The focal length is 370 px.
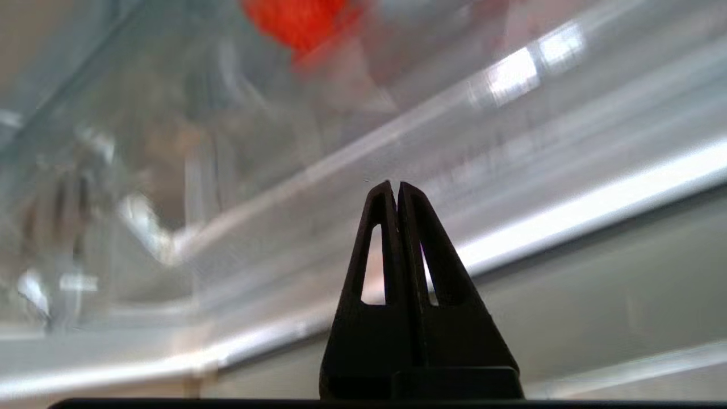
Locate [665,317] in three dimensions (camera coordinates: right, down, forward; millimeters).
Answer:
(146, 54, 173)

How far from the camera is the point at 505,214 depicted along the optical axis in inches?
7.57

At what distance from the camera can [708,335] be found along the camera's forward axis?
16.5cm

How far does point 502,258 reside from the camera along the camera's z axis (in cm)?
21.6

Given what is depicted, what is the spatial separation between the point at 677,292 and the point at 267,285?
0.746ft

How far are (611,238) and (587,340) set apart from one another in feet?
0.179

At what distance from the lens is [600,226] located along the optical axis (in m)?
0.194

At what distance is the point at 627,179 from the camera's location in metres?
0.184

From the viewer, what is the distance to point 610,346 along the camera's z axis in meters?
0.181

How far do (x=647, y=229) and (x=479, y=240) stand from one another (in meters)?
0.083

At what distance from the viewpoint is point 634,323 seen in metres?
0.178

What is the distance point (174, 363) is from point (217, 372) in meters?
0.036

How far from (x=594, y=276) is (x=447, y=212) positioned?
84 millimetres

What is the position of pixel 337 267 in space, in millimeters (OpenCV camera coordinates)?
(-16, 38, 223)

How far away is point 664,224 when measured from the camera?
7.13 inches

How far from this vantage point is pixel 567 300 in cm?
19.5

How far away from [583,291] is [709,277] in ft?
0.172

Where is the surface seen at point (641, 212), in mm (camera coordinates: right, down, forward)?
(144, 4, 186)
